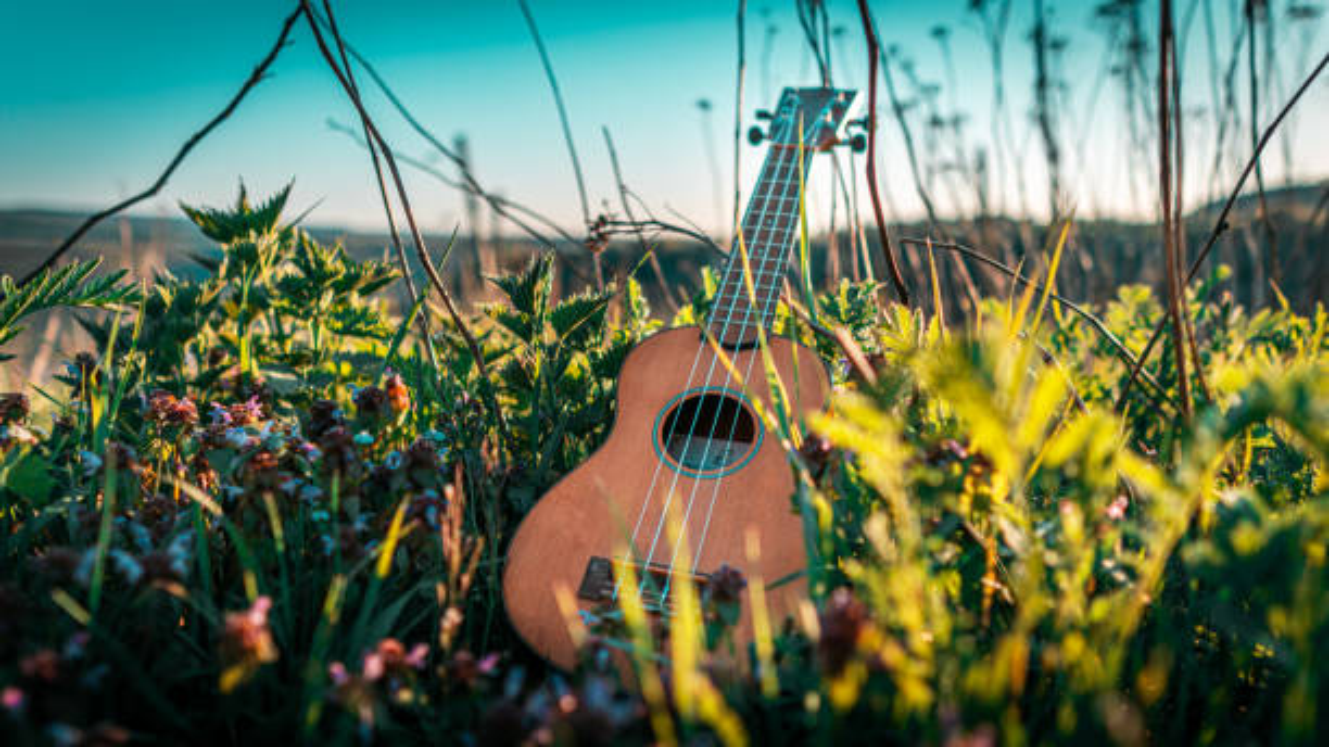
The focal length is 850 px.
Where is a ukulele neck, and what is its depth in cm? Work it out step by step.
Location: (761, 250)
Edge pixels: (730, 346), (795, 144)
Size in pixels = √((795 - 730)² + (346 - 144)²) = 212 px
Actual size ≈ 14.8 cm
Distance = focal length · actual size / size in pixels = 850 · 14.8 / 212 = 59.3 cm
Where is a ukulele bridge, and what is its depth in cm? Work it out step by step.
Location: (646, 578)
Edge pixels: (583, 580), (709, 583)
Size in pixels = √((709 - 583)² + (583 - 580)²) = 126 px
Actual size ≈ 6.5 cm
Distance = focal length · actual size / size in pixels = 850 · 6.5 / 126 = 43.8 cm
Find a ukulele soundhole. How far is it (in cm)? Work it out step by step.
Location: (706, 433)
Edge pixels: (656, 437), (761, 426)
Size in pixels = √((761 - 656)² + (437 - 426)²) = 106 px
Actual size ≈ 6.8 cm
Distance = focal length · actual size / size in pixels = 850 · 6.8 / 106 = 54.5 cm
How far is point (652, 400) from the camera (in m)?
0.52
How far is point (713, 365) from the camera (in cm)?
53.1
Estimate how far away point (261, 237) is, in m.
0.59
